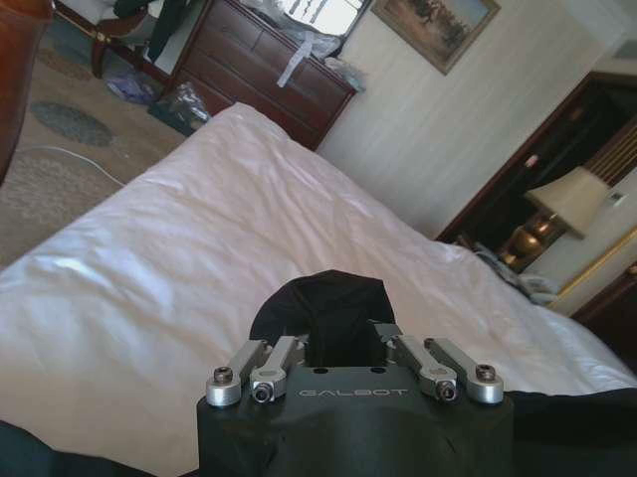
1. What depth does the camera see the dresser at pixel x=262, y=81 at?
~2.797 m
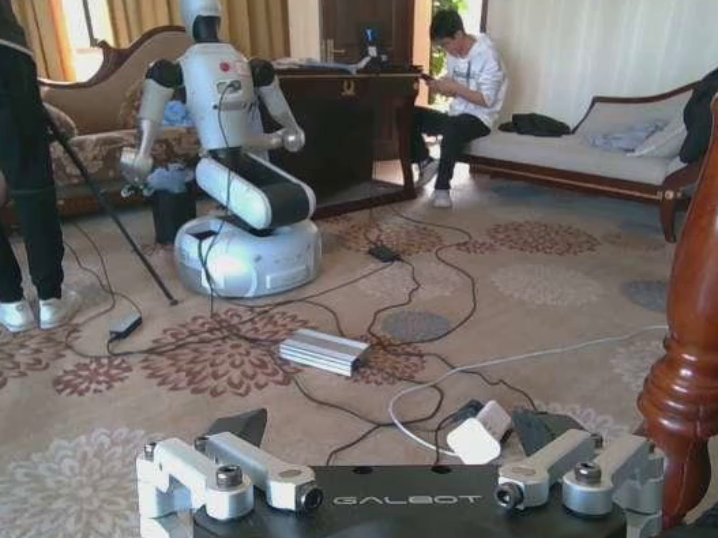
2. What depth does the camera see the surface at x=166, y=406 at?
~1.426 m
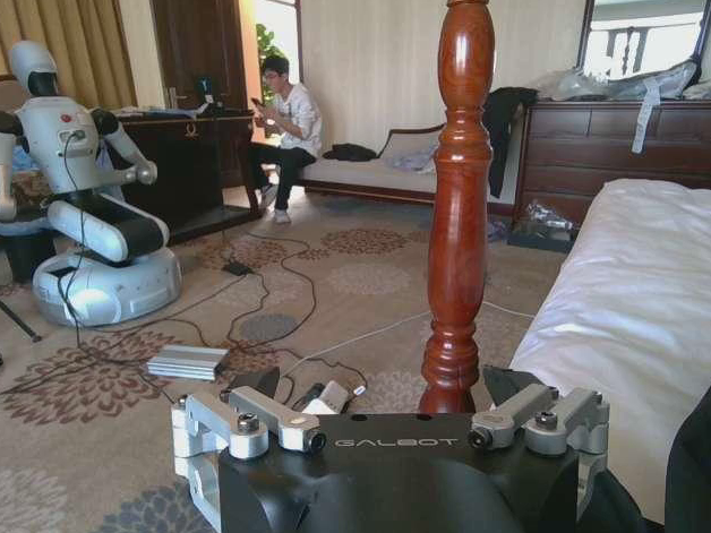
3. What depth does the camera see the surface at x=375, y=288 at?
~2.274 m
